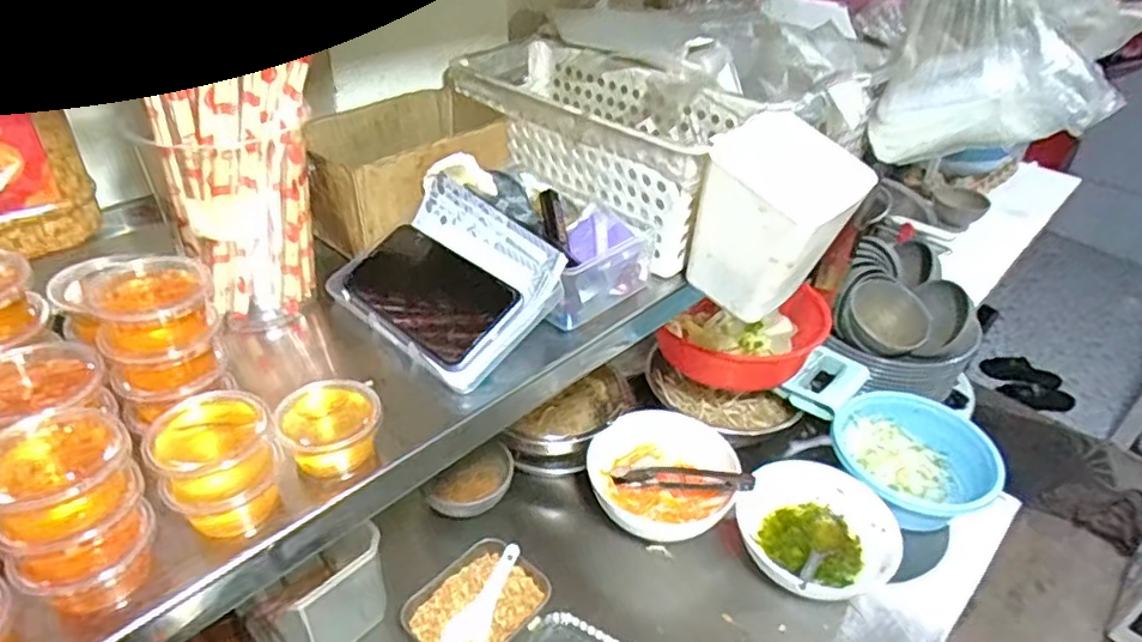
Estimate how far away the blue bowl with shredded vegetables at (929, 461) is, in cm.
89.4
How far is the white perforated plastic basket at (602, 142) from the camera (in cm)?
66.3
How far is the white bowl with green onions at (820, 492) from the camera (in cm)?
81.8
